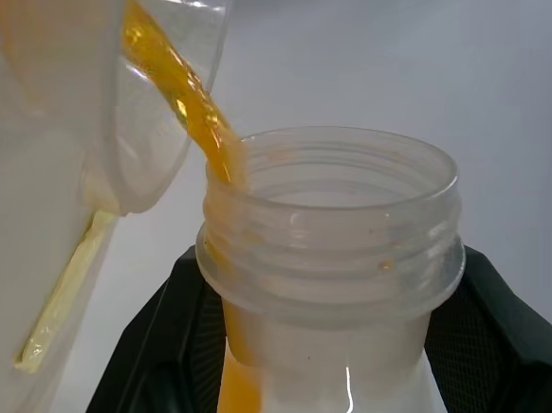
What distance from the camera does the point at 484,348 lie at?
0.064m

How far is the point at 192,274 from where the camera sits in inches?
2.76

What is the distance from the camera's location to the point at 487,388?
6.3cm

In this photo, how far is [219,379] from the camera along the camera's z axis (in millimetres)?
74

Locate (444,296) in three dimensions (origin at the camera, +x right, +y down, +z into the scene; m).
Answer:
(0.032, 0.017, 0.070)

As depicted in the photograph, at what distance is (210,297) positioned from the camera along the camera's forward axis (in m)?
0.068

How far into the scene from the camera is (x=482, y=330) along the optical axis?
0.213ft

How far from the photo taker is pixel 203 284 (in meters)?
0.067

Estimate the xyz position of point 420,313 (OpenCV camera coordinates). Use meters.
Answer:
(0.026, 0.019, 0.068)

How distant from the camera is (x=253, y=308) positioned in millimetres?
66

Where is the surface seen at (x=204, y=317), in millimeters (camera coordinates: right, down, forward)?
(-13, 20, 66)

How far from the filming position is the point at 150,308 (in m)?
0.068
